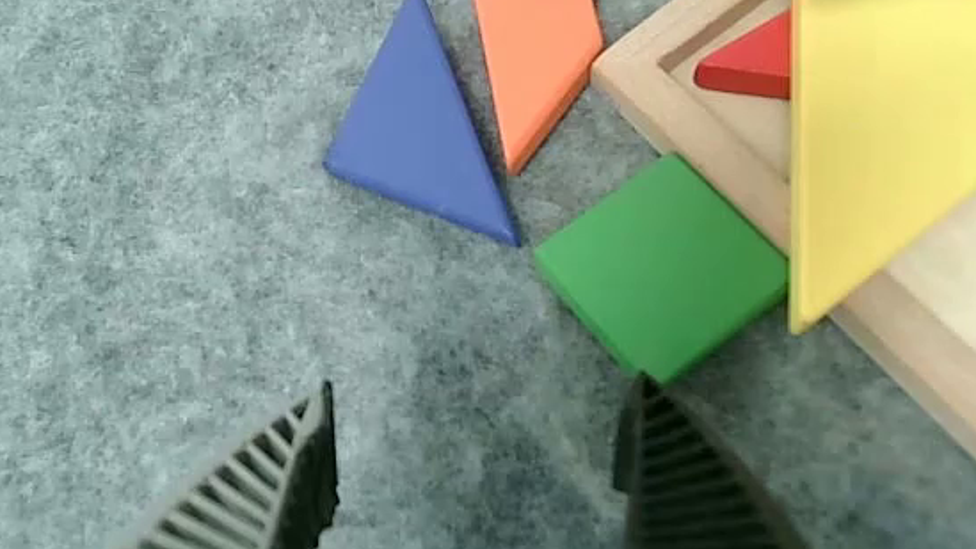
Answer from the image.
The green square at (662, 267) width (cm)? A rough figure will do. I'd estimate 4 cm.
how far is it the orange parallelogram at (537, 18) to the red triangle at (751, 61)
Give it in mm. I'd say 45 mm.
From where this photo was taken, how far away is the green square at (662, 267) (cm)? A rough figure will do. Depth: 15 cm.
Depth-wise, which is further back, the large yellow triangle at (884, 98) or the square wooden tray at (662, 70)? Probably the square wooden tray.
